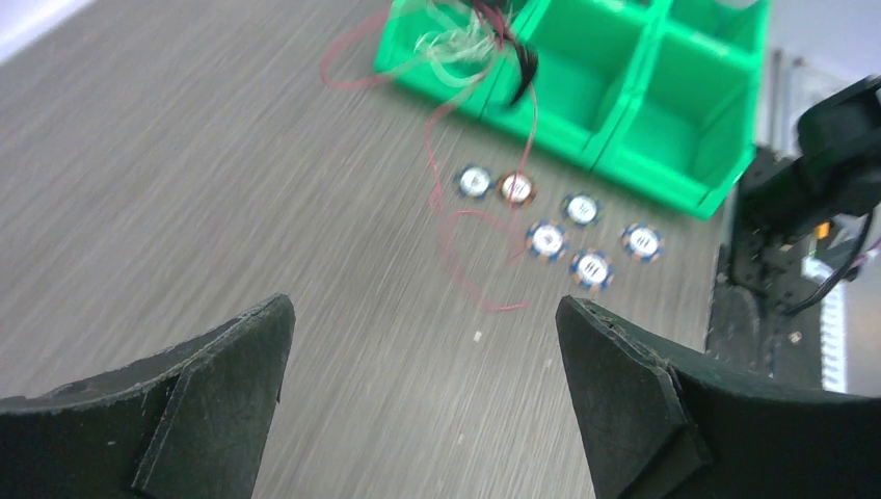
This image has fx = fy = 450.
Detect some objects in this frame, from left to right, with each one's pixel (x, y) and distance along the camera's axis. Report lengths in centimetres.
1. green plastic bin: [408, 20]; 45.5 cm
2. poker chip: [474, 182]; 43.9 cm
3. poker chip: [515, 188]; 44.3 cm
4. poker chip: [548, 241]; 42.1 cm
5. poker chip: [581, 209]; 44.3 cm
6. poker chip: [591, 269]; 41.3 cm
7. green plastic bin: [592, 54]; 52.3 cm
8. poker chip: [642, 241]; 43.7 cm
9. green plastic bin: [688, 137]; 51.7 cm

